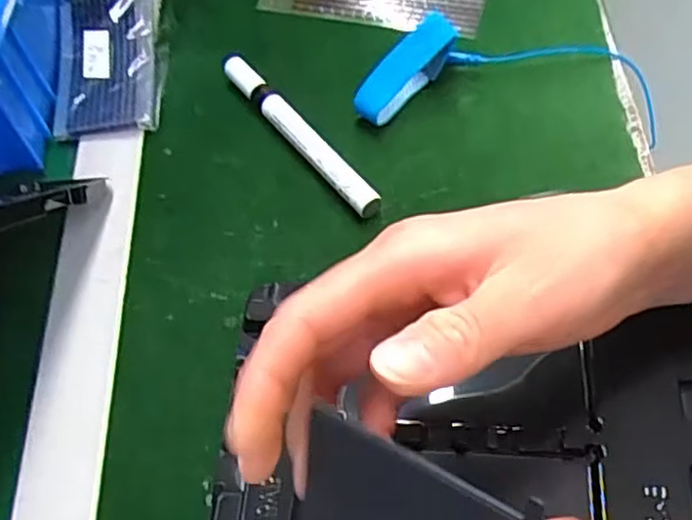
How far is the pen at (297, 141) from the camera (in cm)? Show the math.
Edges: (223, 60), (376, 212)
Physical size parallel to the image plane ≈ 12.7 cm
Size in pixels = √((376 - 223)² + (212 - 60)²) = 216 px
Focal length ≈ 680 px
Distance from the camera = focal length · physical size / size in pixels = 680 · 12.7 / 216 = 40.0 cm
